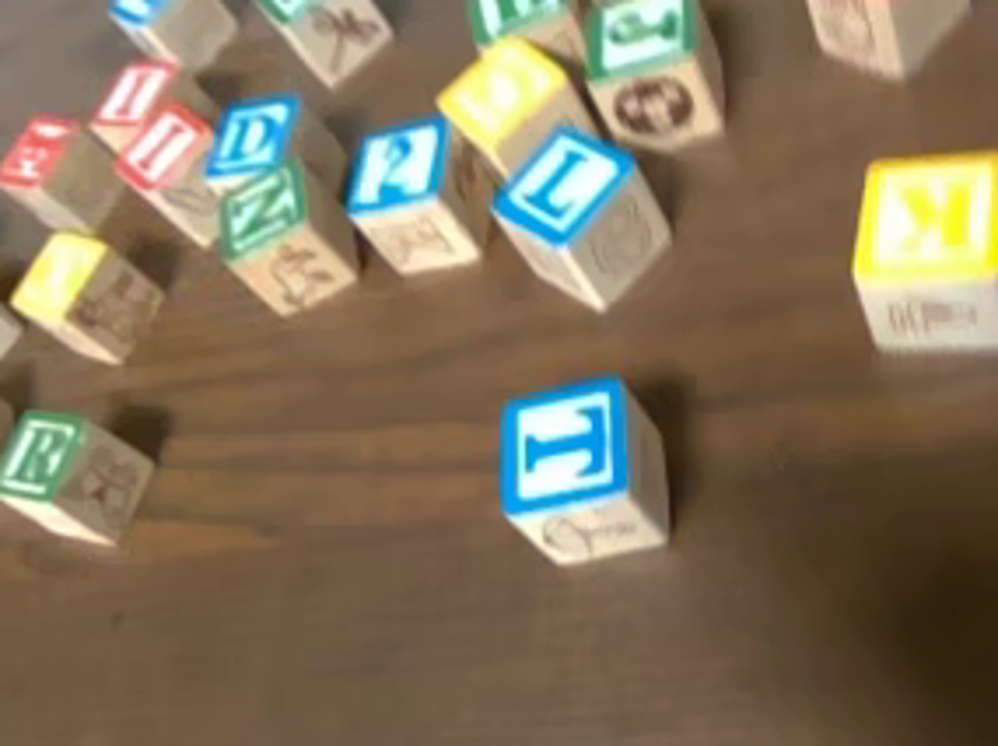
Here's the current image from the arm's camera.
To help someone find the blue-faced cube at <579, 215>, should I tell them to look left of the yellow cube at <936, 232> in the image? yes
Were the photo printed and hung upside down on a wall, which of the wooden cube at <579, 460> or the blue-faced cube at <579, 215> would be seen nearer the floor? the blue-faced cube
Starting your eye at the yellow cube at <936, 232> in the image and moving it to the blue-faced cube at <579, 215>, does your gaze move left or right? left
